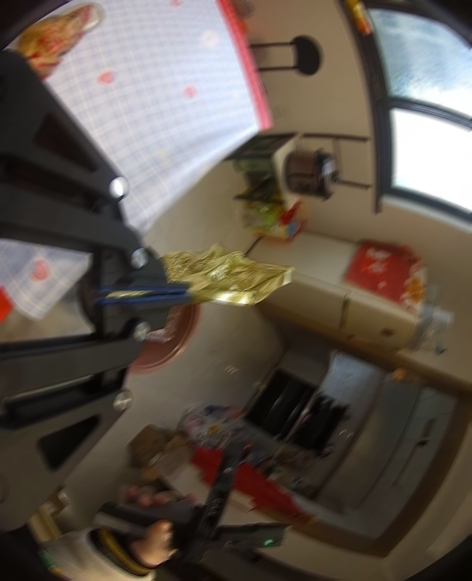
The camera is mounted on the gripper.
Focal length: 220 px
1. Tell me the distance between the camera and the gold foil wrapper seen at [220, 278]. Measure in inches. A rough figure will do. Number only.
6
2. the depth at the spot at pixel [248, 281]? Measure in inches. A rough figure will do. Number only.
6
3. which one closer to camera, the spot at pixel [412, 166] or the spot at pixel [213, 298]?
spot at pixel [213, 298]
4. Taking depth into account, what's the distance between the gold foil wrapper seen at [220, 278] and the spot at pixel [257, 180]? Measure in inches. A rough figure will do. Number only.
61
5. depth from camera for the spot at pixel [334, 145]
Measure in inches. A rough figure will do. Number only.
42
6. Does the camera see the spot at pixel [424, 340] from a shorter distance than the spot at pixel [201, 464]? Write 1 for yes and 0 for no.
1
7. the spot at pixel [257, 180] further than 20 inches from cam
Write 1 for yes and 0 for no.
1
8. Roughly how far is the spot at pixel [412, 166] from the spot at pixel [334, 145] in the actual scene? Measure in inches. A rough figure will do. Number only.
22
